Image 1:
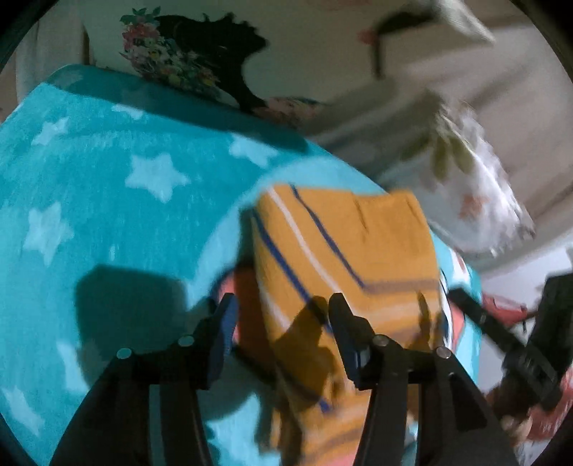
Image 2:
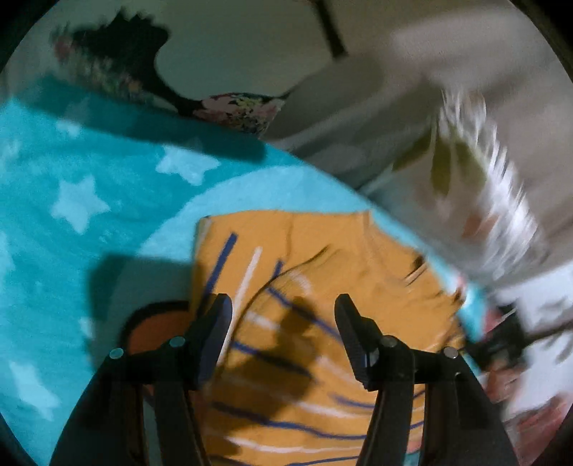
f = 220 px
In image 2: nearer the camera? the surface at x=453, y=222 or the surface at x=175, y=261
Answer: the surface at x=175, y=261
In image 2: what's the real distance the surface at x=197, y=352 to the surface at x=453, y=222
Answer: ~25.0 cm
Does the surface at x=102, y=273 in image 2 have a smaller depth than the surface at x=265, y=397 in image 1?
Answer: yep
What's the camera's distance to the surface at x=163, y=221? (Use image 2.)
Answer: ~14.2 cm
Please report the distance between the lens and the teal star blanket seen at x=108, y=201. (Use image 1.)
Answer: ~13.4 cm
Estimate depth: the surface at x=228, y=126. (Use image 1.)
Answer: ~21.4 cm
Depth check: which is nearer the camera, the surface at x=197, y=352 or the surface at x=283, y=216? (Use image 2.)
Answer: the surface at x=197, y=352
